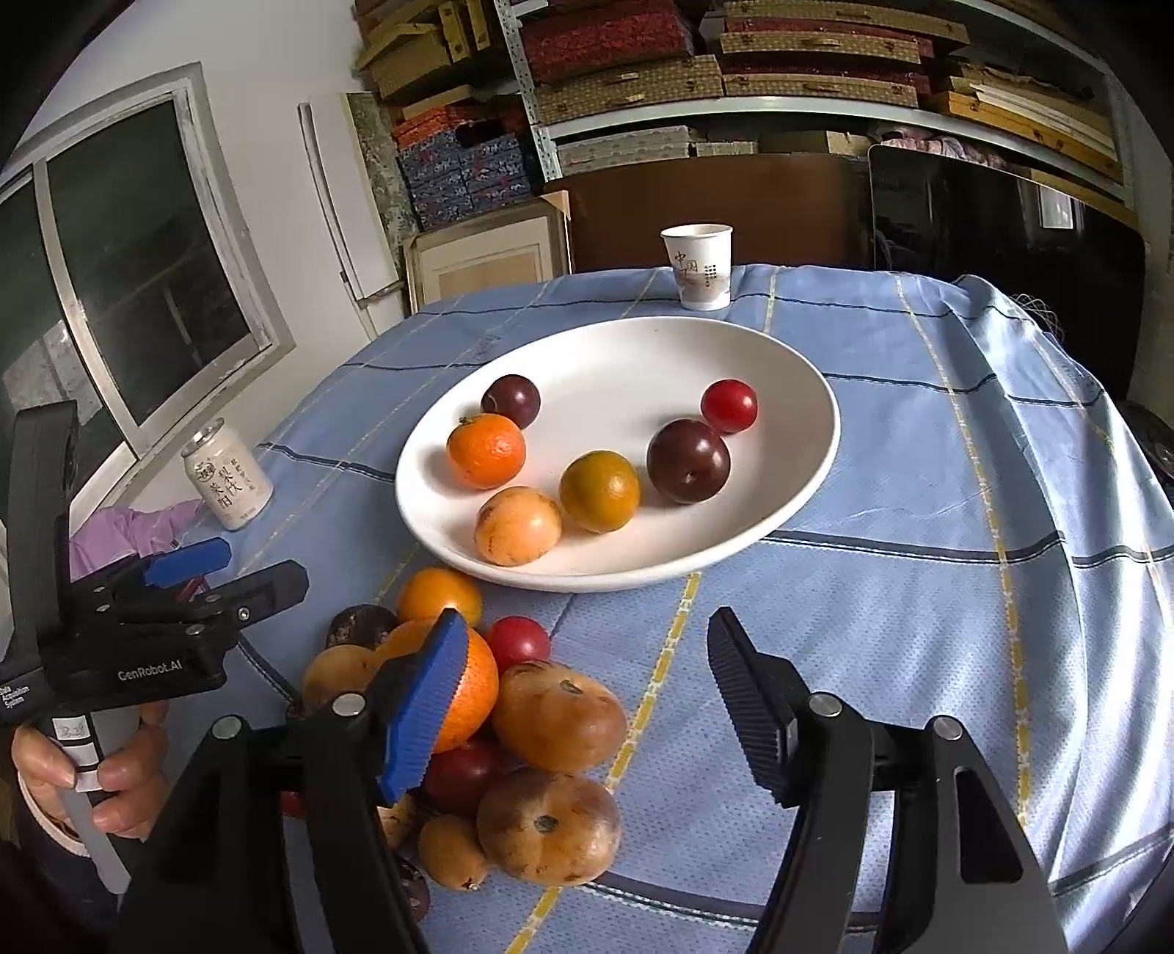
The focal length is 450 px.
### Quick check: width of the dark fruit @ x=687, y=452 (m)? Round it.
0.04 m

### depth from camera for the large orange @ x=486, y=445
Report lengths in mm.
242 mm

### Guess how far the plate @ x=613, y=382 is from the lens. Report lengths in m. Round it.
0.33 m

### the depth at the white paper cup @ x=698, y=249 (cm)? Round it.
38 cm

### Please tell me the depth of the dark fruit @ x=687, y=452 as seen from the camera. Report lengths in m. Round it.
0.20 m

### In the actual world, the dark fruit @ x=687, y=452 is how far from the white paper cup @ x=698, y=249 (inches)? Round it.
12 in

